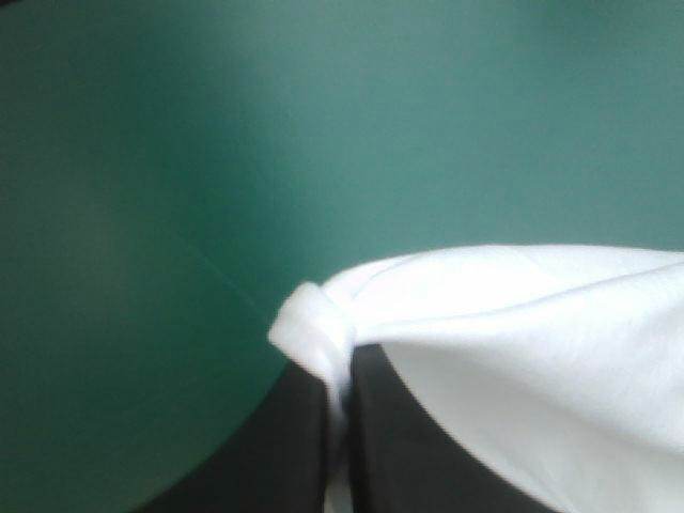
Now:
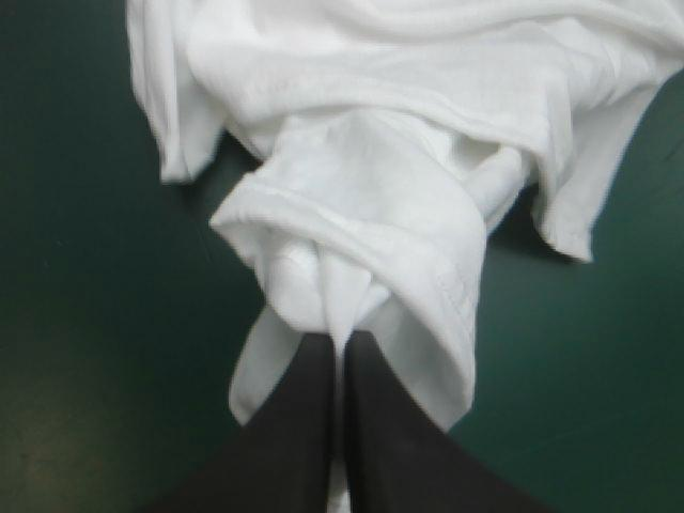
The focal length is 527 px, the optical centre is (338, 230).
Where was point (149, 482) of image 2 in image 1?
out of view
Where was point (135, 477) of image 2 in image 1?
out of view
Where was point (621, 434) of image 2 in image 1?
out of view
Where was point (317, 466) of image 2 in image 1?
on the gripper
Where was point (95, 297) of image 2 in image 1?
out of view
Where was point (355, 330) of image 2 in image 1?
moved
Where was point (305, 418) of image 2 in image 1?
on the gripper
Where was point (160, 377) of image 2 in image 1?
out of view
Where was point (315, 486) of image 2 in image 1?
on the gripper
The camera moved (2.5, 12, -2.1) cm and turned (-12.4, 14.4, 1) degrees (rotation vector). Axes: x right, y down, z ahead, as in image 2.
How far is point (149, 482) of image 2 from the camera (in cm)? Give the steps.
Match in image 1: out of view, so can't triangulate
Depth ≈ 29.3 cm
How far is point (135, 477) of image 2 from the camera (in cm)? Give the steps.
Match in image 1: out of view, so can't triangulate
Depth ≈ 29.3 cm
